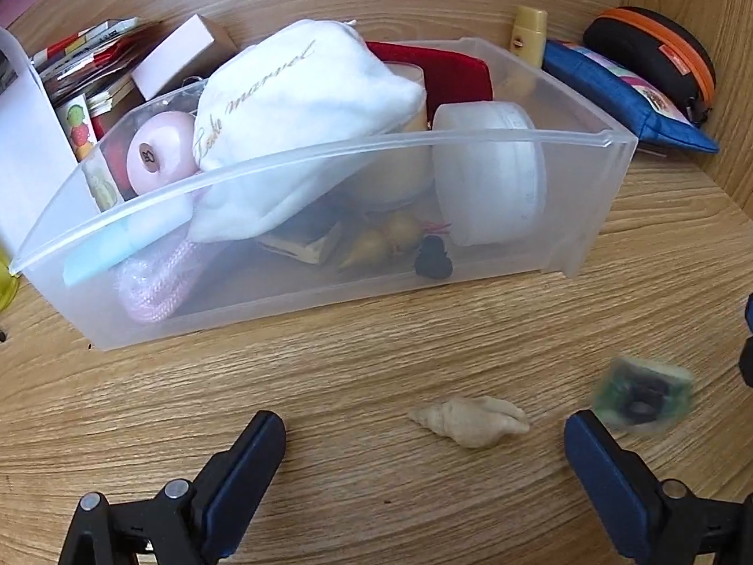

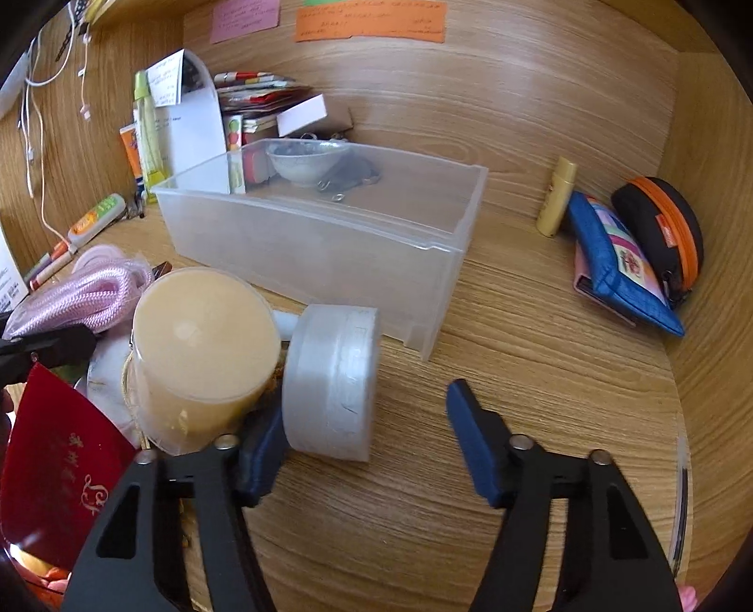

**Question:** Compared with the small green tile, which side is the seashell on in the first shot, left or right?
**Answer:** left

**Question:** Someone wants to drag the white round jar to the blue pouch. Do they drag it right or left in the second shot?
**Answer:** right

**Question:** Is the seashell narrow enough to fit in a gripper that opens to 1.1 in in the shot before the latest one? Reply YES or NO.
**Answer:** YES

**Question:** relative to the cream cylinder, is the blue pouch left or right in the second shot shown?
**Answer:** right

